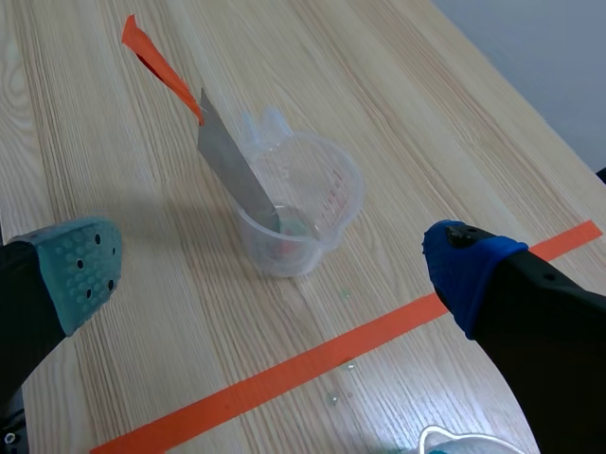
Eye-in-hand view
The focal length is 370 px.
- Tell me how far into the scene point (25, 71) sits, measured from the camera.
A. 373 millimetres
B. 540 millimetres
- A
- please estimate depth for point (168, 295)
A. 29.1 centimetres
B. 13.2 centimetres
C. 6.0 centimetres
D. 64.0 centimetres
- A
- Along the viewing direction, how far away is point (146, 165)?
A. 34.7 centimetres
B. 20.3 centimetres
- A
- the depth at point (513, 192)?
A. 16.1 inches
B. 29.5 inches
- A
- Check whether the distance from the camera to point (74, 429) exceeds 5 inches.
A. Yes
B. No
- A
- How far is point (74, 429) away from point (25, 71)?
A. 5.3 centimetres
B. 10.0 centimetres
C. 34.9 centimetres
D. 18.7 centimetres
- C
